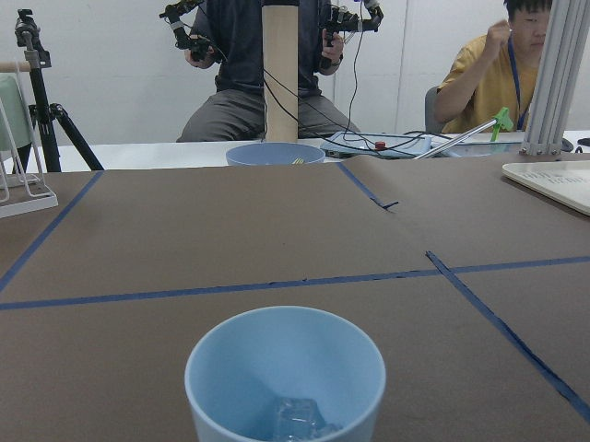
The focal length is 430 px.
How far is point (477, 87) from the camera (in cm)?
154.3
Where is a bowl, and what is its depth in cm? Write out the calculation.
Location: (256, 154)
Edges: (226, 154), (323, 152)
Span in pixels = sqrt((323 - 226)**2 + (154 - 152)**2) = 97 px
Real span ~ 20.0 cm
Depth = focal length * real span / span in pixels = 430 * 20.0 / 97 = 88.7 cm
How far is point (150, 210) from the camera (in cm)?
54.9
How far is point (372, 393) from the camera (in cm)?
18.0
